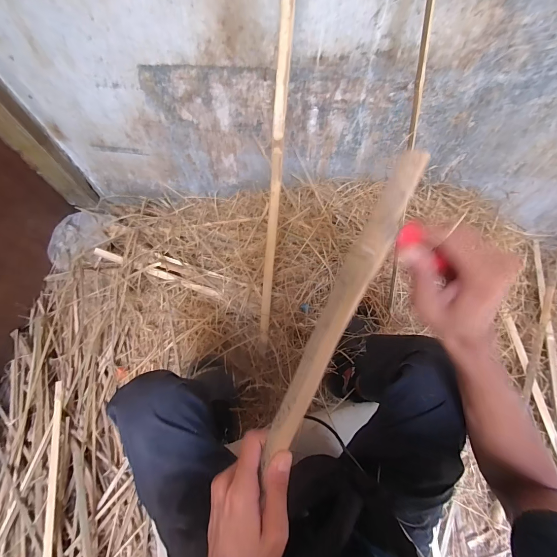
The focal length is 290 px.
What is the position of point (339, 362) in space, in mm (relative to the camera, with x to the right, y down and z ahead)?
(171, 236, 818)

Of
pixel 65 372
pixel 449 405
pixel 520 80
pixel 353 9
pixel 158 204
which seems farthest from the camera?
pixel 158 204

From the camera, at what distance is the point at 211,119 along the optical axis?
0.80 metres

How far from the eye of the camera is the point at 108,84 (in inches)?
29.33

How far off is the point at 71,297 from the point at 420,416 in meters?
1.11

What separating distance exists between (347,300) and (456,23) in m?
0.64

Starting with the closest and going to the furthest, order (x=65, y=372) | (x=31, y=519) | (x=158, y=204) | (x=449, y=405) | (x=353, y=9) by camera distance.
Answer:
(x=449, y=405) < (x=353, y=9) < (x=31, y=519) < (x=65, y=372) < (x=158, y=204)

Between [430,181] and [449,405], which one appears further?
[430,181]

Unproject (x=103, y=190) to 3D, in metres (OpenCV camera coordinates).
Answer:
(-0.676, -0.341, 1.134)

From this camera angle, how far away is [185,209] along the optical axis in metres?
1.08

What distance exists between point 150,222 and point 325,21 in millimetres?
802

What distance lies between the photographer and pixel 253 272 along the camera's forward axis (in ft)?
2.95

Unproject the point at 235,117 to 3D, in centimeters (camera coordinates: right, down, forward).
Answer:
(-11.5, -43.1, 78.6)

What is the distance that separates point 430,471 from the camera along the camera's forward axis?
42.6 cm

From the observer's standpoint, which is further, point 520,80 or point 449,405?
point 520,80

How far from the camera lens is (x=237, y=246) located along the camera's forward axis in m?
1.00

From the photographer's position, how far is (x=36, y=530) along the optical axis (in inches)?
27.67

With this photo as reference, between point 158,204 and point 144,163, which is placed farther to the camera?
point 158,204

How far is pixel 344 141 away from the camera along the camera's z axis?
0.80 meters

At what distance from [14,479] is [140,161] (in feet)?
3.14

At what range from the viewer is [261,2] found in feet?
1.81

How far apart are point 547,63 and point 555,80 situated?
0.158 ft

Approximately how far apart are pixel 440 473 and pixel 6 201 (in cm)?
125.2
